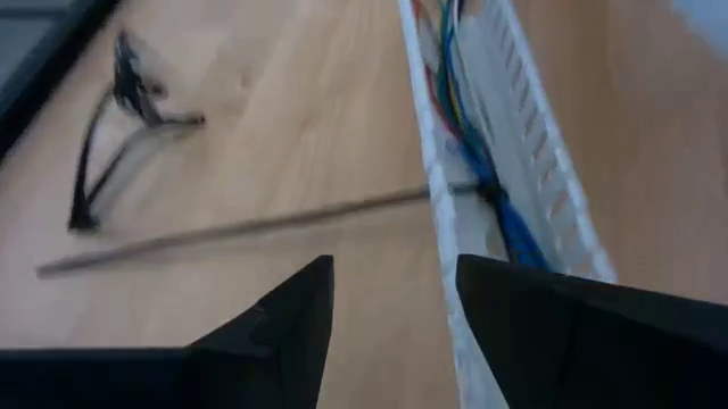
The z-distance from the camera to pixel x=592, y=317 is 5.8 centimeters.
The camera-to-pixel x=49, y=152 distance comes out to 25.6 centimeters.
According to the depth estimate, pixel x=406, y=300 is 16.6 centimeters from the camera.
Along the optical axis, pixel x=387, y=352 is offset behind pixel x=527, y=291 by 8.2 centimeters.
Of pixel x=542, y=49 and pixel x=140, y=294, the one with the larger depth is pixel x=542, y=49.
